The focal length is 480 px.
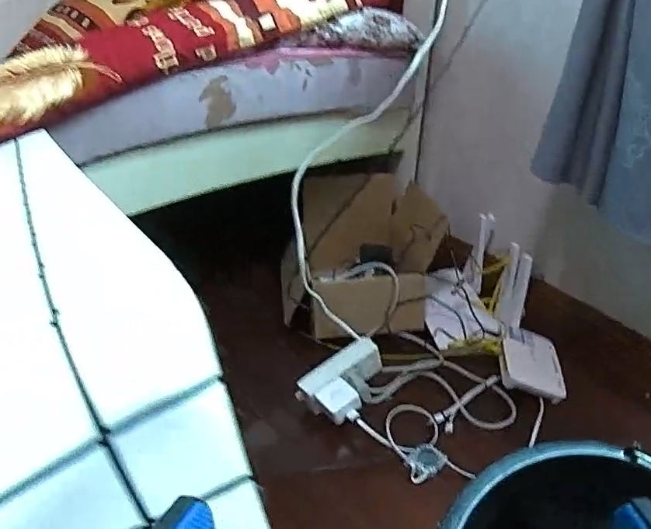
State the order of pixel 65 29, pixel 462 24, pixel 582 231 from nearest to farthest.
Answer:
pixel 582 231, pixel 462 24, pixel 65 29

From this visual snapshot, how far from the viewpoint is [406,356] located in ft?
2.512

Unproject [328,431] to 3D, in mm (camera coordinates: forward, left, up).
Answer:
(634, 0, -231)

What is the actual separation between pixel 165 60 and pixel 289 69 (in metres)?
0.214

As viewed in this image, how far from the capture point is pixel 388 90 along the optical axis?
2.904 feet

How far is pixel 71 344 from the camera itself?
0.112 meters

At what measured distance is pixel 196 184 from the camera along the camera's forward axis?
741mm

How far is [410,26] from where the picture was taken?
0.833 metres

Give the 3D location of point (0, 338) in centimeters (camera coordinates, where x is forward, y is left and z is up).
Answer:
(11.4, 9.6, -1.5)

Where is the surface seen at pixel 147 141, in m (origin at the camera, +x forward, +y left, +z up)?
(0.651, 0.263, 0.188)

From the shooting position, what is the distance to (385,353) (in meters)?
0.773

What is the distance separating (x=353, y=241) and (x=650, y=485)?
0.778 metres

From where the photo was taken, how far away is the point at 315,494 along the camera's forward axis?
1.776 feet

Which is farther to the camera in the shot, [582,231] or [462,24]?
[462,24]

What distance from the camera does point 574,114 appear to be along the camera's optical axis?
561 millimetres

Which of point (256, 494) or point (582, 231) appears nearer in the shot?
point (256, 494)

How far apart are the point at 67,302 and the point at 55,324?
0.41 inches

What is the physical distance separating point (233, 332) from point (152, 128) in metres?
0.390

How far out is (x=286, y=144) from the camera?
0.814 meters

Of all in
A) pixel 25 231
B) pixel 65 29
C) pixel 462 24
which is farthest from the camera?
pixel 65 29

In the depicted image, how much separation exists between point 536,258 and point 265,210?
64.6 cm

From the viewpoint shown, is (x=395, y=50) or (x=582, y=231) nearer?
(x=582, y=231)

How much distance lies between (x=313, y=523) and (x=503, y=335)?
0.435 meters
